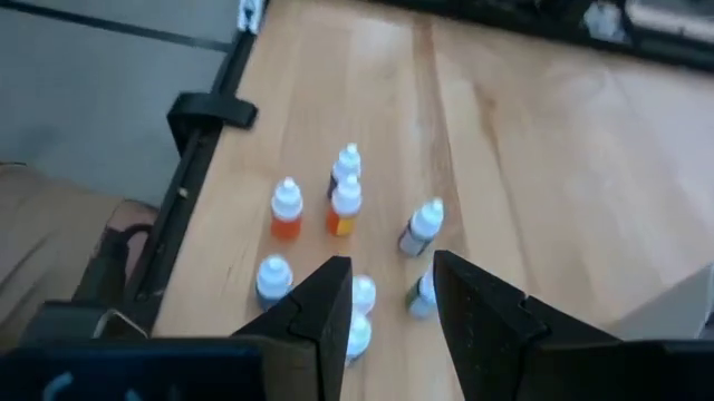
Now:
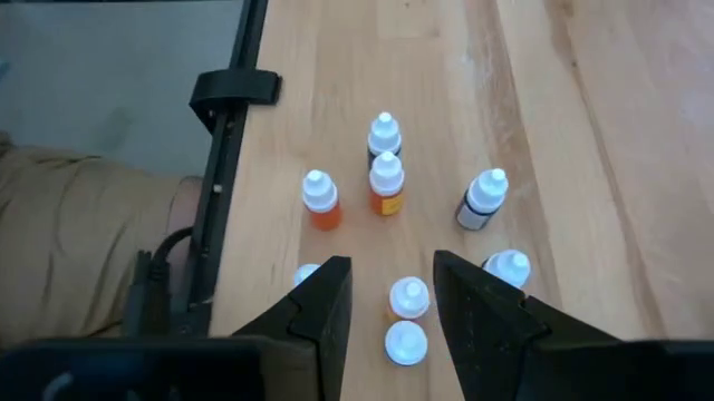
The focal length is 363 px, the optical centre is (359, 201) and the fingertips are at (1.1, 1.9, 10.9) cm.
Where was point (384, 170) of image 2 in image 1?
[346, 192]
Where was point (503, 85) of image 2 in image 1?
[442, 149]
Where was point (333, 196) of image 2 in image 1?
[298, 208]
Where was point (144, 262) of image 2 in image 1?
[111, 238]
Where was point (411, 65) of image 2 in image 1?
[371, 120]
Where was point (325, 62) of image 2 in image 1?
[298, 105]
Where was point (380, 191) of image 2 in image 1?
[339, 211]
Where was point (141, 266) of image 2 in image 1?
[107, 241]
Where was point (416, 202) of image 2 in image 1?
[364, 228]
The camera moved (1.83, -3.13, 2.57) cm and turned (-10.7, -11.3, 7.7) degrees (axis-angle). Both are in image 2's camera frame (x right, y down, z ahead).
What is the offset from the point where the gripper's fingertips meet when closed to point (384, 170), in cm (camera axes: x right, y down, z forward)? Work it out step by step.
Same point in image 1: (346, 192)
Lens distortion: small
With the camera's turn undone = (346, 192) rotated by (10.7, 11.3, -7.7) degrees = (413, 119)
Shift in y = 119 - 170 = -51 px
Pixels from centre = 119 - 201 = -82 px
Depth = (focal length · move down - pixels from centre · move ahead) / shift = (363 · (-3.13) - (-82) · 2.57) / (-51) = (-1136.19 - (-210.74)) / (-51) = -925.45 / (-51) = 18.1 cm
Right of the camera = (x - centre x) · depth / focal length = (384 - 359) · 18.1 / 363 = 1.2 cm
Down from the camera = (y - centre y) · depth / focal length = (170 - 201) · 18.1 / 363 = -1.5 cm
From the fingertips = (right, down, depth) - fingertips = (1.2, -1.5, 18.1) - (1.1, 1.9, 10.9) = (0.1, -3.4, 7.2) cm
Is that point where the fingertips would close? no
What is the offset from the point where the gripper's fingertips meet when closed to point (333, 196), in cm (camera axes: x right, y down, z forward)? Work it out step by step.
Same point in image 1: (298, 208)
Lens distortion: small
With the camera's turn undone = (298, 208) rotated by (10.7, 11.3, -7.7) degrees = (367, 143)
Shift in y = 143 - 196 = -53 px
Pixels from centre = 143 - 201 = -58 px
Depth = (focal length · move down - pixels from centre · move ahead) / shift = (363 · (-3.13) - (-58) · 2.57) / (-53) = (-1136.19 - (-149.06)) / (-53) = -987.13 / (-53) = 18.6 cm
Right of the camera = (x - centre x) · depth / focal length = (333 - 359) · 18.6 / 363 = -1.3 cm
Down from the camera = (y - centre y) · depth / focal length = (196 - 201) · 18.6 / 363 = -0.3 cm
From the fingertips = (right, down, depth) - fingertips = (-1.3, -0.3, 18.6) - (1.1, 1.9, 10.9) = (-2.4, -2.2, 7.7) cm
Is that point where the fingertips would close? no
